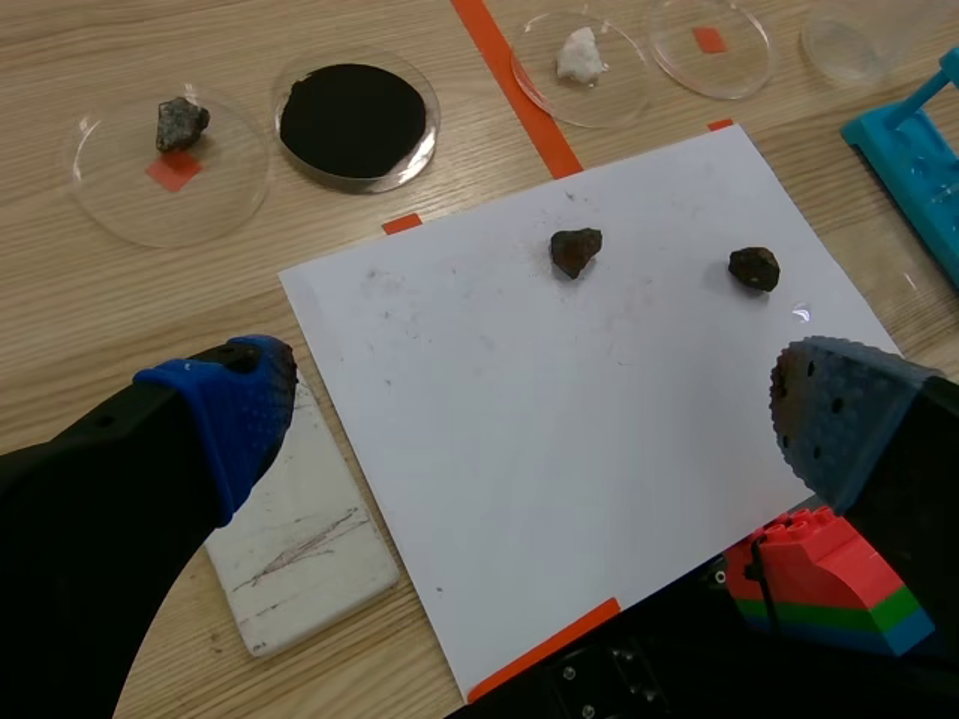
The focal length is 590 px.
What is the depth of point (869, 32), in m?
0.42
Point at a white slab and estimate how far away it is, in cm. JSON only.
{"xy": [307, 547], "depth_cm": 23.6}
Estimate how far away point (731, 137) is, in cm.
37.1
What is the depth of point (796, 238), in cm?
35.3
